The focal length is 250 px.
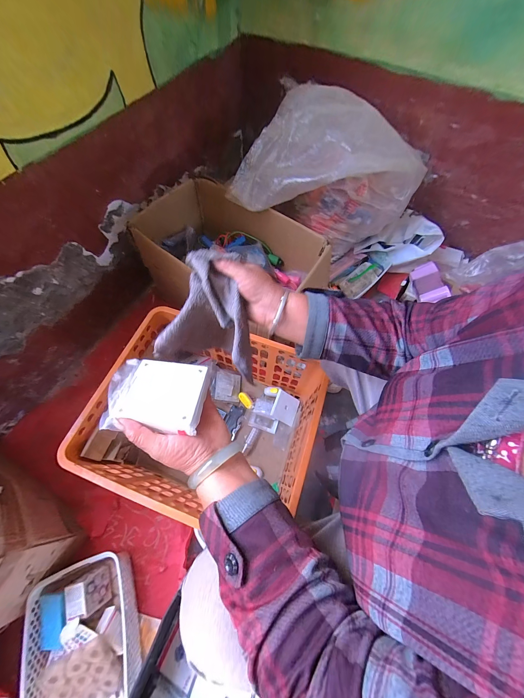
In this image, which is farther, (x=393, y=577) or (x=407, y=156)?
(x=407, y=156)

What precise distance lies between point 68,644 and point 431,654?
2.481 feet

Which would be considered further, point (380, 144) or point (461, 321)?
point (380, 144)

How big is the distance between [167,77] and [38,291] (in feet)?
2.684

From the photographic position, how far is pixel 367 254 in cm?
100.4

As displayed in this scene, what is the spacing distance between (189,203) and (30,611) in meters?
1.148

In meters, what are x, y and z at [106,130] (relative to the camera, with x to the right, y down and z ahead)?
(-0.417, -0.584, 0.679)

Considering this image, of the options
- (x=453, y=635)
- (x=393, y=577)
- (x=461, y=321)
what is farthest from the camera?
(x=461, y=321)

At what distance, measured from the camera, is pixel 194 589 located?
286 millimetres

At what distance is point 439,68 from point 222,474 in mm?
1133

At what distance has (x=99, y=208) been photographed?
0.729 meters

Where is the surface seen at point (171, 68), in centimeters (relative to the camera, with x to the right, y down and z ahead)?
(-29.2, -90.3, 81.9)

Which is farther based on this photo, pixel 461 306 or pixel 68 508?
pixel 68 508

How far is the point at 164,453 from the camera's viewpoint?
27.6 cm

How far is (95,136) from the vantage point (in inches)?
26.21

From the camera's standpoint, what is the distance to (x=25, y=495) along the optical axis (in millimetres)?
566

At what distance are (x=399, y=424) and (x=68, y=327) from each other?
0.930m

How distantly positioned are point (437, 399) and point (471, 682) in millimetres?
168

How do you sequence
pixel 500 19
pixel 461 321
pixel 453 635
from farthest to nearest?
pixel 500 19
pixel 461 321
pixel 453 635

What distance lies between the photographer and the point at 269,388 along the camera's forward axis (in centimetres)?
80.4

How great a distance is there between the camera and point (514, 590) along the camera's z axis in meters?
0.138

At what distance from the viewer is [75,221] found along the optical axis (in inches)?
26.74

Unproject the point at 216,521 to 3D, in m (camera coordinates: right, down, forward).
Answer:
(-0.045, 0.170, 0.250)
